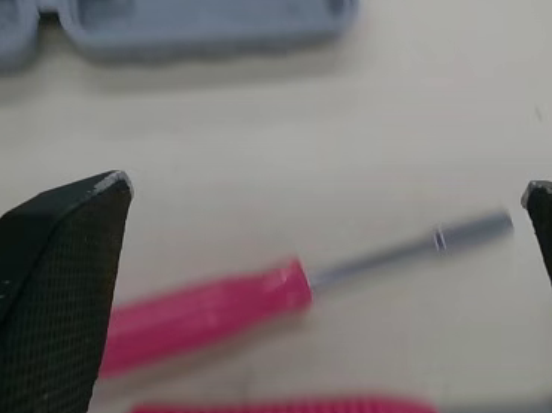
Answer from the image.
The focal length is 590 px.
[request] Compare the depth of the spot at <48, 377> and the spot at <103, 117>. Which is farther?
[reply] the spot at <103, 117>
[request] please estimate depth for the spot at <315, 35>
[reply] ~9.1 in
[request] Tell me how far into the scene the spot at <421, 200> sits, measured from the camera.
[reply] ~9.1 in
[request] Camera distance of the spot at <18, 266>?
[reply] ~2.6 in
[request] Need depth of the spot at <406, 370> from the camera.
[reply] ~8.3 in
[request] Distance of the spot at <382, 275> from the lens?
[reply] ~8.7 in
